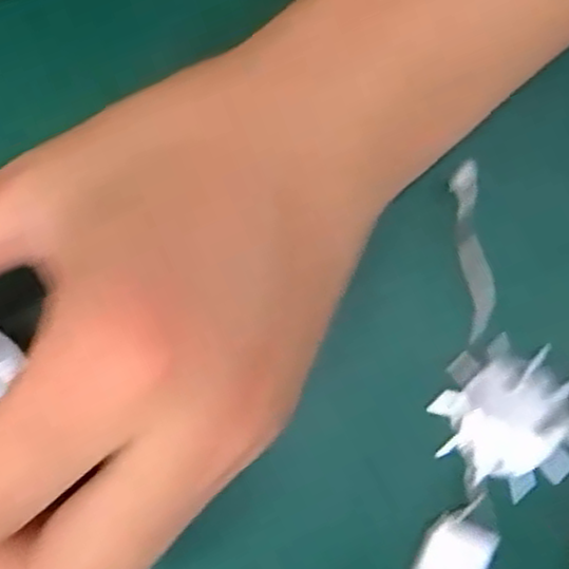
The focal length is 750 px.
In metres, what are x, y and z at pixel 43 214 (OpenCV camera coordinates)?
(-0.054, -0.016, 0.164)

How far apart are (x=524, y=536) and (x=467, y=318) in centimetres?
6.1

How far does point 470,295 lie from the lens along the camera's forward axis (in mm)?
226

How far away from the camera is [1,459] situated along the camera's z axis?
5.62 inches

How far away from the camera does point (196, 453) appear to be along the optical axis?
0.487ft

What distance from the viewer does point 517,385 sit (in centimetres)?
22.0

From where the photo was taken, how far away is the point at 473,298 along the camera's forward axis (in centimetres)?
22.6

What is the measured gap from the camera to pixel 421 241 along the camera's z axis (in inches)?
8.89

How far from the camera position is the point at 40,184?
0.17 meters

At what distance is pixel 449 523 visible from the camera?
8.22 inches

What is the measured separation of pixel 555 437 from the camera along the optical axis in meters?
0.22

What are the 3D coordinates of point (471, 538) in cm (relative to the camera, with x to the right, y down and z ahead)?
(4.9, 6.8, 20.7)

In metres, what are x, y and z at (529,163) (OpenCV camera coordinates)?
(0.082, -0.041, 0.261)
